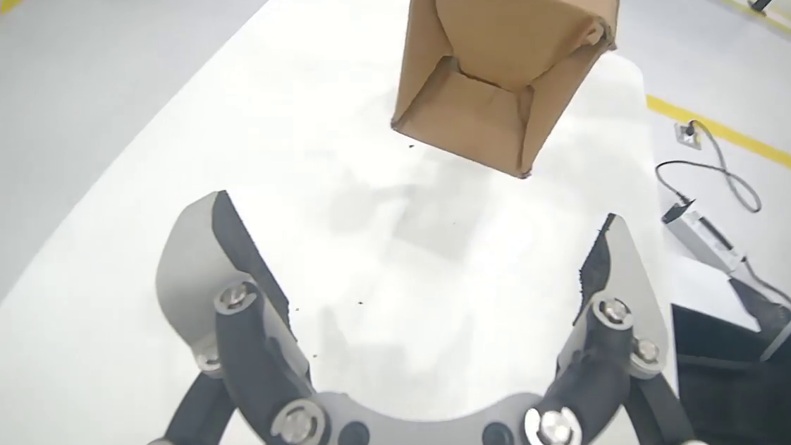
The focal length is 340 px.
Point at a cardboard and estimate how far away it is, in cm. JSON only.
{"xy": [509, 28], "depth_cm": 12.4}
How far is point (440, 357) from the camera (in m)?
0.290
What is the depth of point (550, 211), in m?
0.397
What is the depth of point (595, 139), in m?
0.478
